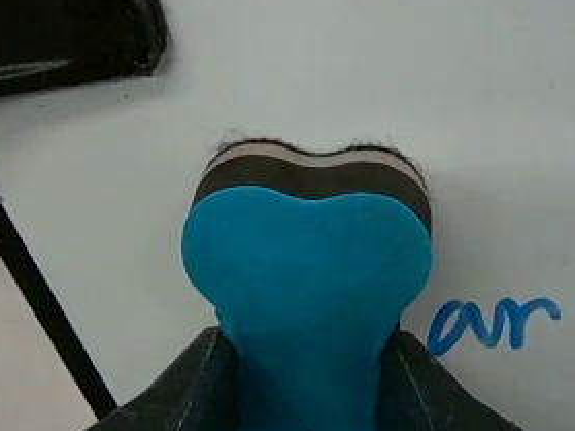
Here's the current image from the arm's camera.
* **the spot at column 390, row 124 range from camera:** 14.2 centimetres
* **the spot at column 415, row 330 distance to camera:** 15.9 centimetres
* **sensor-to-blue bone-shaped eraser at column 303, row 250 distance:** 12.7 centimetres
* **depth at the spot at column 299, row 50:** 13.9 centimetres
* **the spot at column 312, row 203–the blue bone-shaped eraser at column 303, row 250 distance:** 0.8 centimetres
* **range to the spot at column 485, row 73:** 13.7 centimetres
